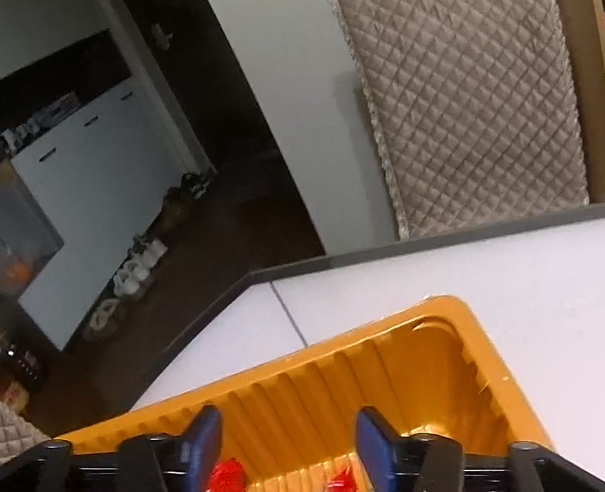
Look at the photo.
Between pixel 312,27 and pixel 597,91, the one that comes first in depth is pixel 597,91.
Pixel 487,217 is at a depth of 952 mm.
Behind pixel 477,192, at a greater camera distance, sits pixel 286,221, by 1200 mm.
Of pixel 11,50 and pixel 93,63, the one with the larger depth is pixel 93,63.
As the crow flies, pixel 477,192 to pixel 487,217 is 64 mm.
Pixel 11,50 and pixel 286,221 sit about 1666 mm from each other.
